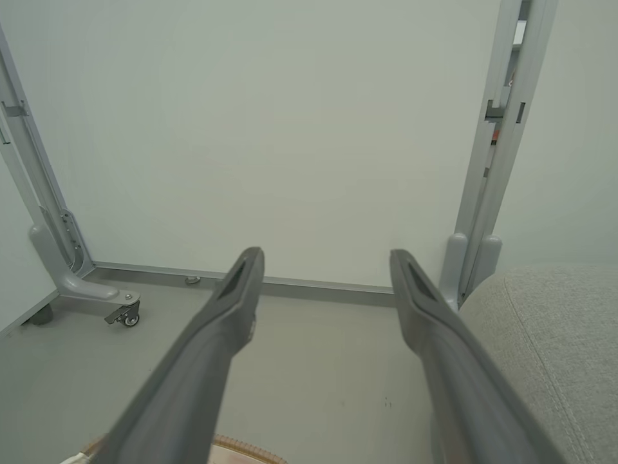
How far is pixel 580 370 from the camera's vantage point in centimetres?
24.0

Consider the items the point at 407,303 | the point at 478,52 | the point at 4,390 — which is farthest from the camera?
the point at 4,390

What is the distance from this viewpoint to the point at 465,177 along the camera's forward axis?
58.5cm

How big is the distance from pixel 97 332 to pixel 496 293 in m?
0.82

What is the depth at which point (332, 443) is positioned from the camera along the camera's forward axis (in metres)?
0.50

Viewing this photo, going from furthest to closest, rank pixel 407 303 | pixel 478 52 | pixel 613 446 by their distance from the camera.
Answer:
1. pixel 478 52
2. pixel 613 446
3. pixel 407 303

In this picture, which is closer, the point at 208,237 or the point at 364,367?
the point at 364,367

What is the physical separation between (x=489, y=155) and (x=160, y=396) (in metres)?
0.64

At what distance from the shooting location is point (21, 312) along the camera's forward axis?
66.7 cm

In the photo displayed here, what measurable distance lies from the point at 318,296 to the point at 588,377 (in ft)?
2.05

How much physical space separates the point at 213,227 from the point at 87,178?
0.32 metres

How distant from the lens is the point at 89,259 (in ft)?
2.80

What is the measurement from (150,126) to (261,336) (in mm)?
503

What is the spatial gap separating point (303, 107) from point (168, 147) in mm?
303

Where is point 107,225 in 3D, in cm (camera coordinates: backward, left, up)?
(-79.2, 50.3, 1.5)

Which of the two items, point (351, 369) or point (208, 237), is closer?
point (351, 369)

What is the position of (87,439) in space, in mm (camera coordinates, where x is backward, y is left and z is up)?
(-520, 373, -349)

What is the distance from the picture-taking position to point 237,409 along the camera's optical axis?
22.10 inches

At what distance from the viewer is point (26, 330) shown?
2.442 ft

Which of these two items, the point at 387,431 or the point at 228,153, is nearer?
the point at 387,431

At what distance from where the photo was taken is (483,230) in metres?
0.62

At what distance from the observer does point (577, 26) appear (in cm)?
44.4

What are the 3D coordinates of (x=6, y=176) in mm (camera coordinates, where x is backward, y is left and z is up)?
(-615, 602, 111)
